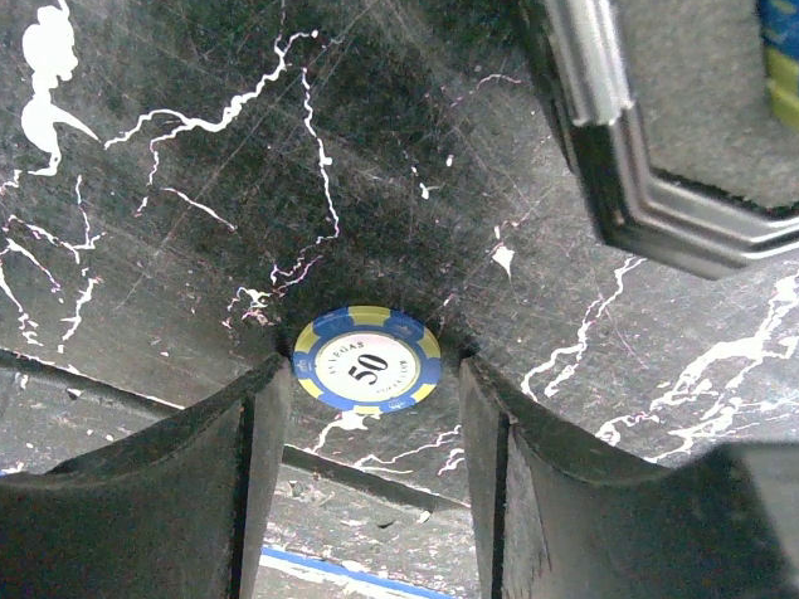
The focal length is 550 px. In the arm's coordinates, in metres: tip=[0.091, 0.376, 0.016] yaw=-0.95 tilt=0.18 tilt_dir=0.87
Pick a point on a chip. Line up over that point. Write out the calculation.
Chip: at (366, 365)
Where the gripper would land: (371, 367)
Offset right in the picture ≈ 0.000 m
Offset up in the picture ≈ 0.003 m
Picture right, in the arm's axes = (cos(yaw), sin(yaw)) = (cos(-0.95), sin(-0.95)) = (0.582, -0.813)
Picture up, in the arm's axes = (-sin(yaw), cos(yaw)) = (0.813, 0.582)
Move = offset right × picture right + offset up × picture up = 0.000 × (0.582, -0.813) + 0.003 × (0.813, 0.582) = (0.002, 0.002) m
Target = tip + move = (0.091, 0.376) + (0.002, 0.002) = (0.093, 0.378) m
Length of the move = √(0.002² + 0.002²) = 0.003 m
Lined up to begin with (within 0.02 m)? 0.003 < 0.02, so yes
